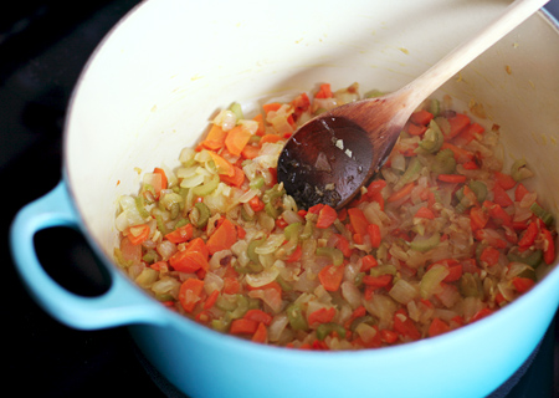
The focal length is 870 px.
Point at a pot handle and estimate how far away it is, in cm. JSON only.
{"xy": [59, 296], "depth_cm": 40.6}
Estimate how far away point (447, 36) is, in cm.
58.0
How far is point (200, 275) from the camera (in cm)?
54.5
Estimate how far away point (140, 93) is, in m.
0.549
